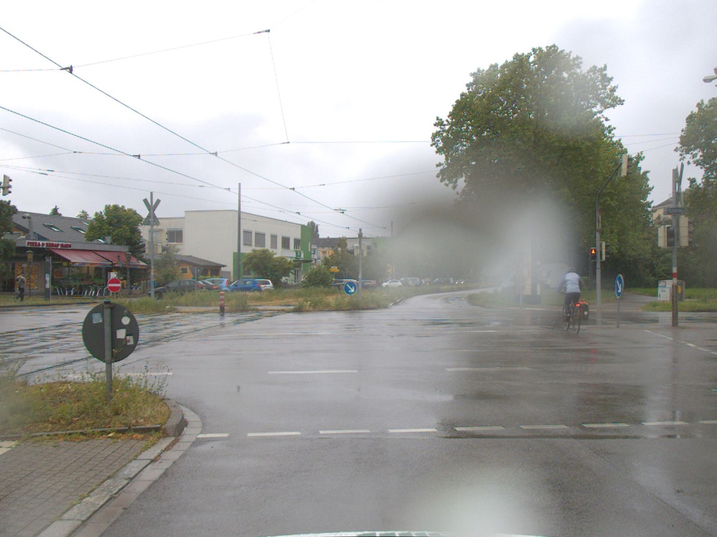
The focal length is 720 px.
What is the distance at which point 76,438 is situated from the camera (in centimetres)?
659

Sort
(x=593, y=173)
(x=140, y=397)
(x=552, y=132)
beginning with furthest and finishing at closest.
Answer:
(x=552, y=132) → (x=593, y=173) → (x=140, y=397)

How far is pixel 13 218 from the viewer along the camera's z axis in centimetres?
4813

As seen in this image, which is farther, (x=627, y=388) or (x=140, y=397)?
(x=627, y=388)

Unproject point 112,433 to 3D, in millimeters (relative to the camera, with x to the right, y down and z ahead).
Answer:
(-2249, 1442, 6698)

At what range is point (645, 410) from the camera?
27.8ft

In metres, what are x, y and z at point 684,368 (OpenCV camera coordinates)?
(5.54, 1.61, 12.18)

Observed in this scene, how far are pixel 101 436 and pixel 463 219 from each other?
157 ft

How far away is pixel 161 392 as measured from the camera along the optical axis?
27.1 feet

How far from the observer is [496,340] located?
16529 mm

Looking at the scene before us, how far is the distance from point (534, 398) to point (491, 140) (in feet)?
143

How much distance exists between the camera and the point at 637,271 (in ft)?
238

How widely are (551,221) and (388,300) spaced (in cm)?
1804

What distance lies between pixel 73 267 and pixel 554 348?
4657 cm

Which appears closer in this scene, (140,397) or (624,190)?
(140,397)

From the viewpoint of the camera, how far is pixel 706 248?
6232 centimetres

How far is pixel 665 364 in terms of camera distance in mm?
12637

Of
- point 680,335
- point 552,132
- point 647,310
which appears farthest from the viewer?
point 552,132

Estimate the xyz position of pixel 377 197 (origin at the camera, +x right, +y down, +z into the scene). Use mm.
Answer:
(864, -3011, 32115)

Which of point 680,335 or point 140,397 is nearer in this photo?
point 140,397

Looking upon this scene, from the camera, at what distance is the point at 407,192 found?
31950 millimetres

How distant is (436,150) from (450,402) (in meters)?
43.9

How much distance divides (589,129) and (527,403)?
38.1 metres
